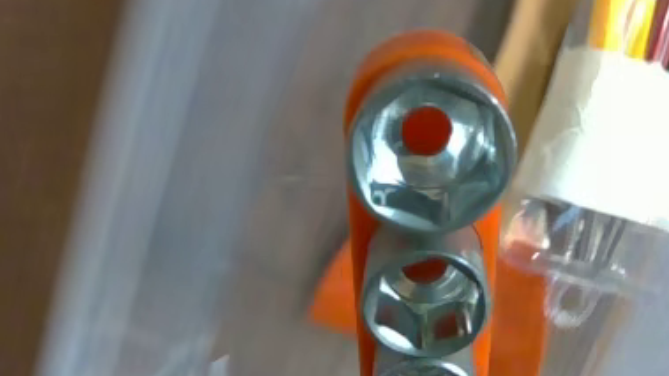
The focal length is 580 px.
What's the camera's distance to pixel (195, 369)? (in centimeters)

25.1 cm or so.

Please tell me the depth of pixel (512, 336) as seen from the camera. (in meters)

About 0.218 m.

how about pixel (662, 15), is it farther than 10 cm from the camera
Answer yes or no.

yes

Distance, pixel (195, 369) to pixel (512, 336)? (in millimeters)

roughly 135 mm

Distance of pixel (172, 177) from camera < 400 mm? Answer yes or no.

yes

